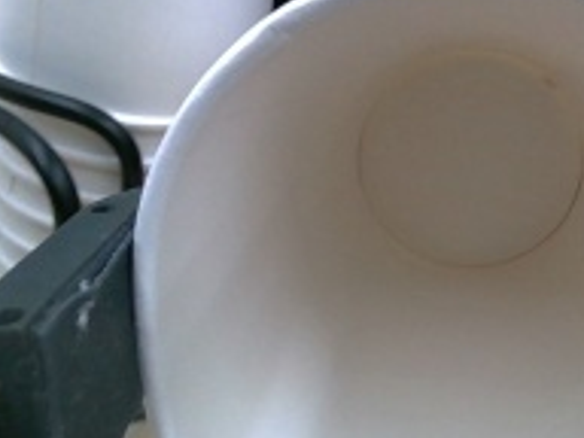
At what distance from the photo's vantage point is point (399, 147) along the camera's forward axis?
0.144 m

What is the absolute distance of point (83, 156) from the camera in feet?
0.641

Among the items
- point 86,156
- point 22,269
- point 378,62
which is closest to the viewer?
point 22,269

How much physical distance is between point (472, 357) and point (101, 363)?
0.071 metres

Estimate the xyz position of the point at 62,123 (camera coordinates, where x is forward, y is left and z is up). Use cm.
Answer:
(18.9, 6.2, 2.7)

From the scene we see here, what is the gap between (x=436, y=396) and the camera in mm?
112

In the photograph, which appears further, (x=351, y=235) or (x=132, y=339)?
(x=351, y=235)

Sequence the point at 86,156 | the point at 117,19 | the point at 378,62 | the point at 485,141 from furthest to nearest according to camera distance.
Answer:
the point at 86,156 > the point at 117,19 > the point at 485,141 > the point at 378,62

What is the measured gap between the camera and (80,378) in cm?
7.2

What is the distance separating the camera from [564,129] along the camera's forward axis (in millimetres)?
133

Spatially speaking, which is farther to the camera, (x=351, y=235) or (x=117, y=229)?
(x=351, y=235)

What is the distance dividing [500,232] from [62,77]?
0.122 m

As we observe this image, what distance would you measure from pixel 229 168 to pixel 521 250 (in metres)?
0.089

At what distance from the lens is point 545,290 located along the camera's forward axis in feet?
0.429

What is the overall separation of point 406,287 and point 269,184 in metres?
0.053

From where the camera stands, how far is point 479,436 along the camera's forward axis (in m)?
0.102

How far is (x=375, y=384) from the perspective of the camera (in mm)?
113

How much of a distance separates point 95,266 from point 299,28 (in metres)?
0.034

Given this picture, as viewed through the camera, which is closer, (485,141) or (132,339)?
(132,339)

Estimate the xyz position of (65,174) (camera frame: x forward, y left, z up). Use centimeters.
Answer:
(16.5, 5.3, 1.1)

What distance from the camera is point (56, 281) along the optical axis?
72mm

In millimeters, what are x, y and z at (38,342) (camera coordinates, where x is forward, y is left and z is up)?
(65, 23, -11)

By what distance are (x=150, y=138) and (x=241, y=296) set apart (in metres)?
0.106
